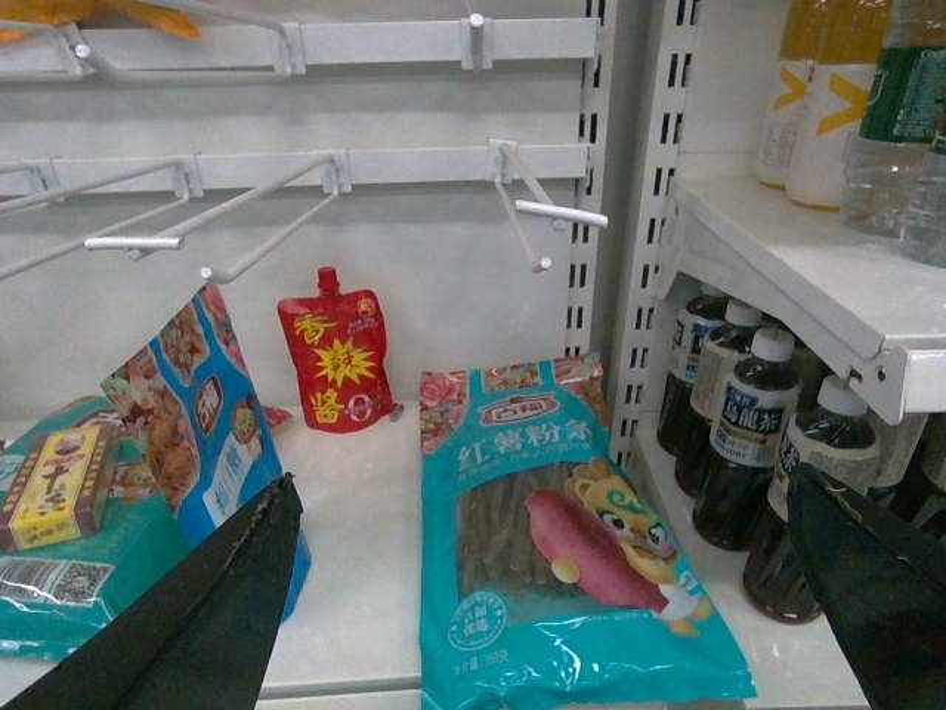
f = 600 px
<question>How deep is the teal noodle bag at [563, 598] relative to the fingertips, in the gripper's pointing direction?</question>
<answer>18.4 centimeters</answer>
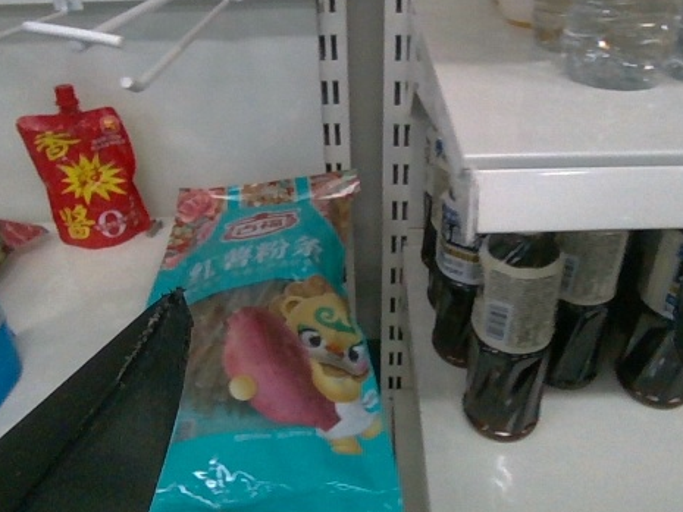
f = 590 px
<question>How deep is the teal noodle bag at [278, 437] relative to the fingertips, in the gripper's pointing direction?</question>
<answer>16.7 centimeters</answer>
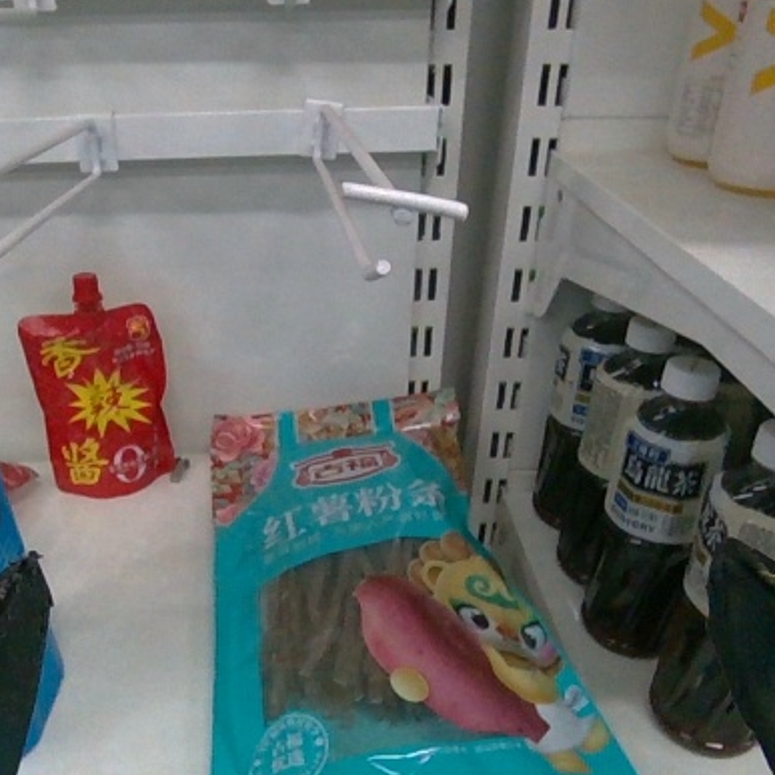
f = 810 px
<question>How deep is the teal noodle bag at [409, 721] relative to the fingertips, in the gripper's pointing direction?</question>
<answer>18.4 centimeters</answer>
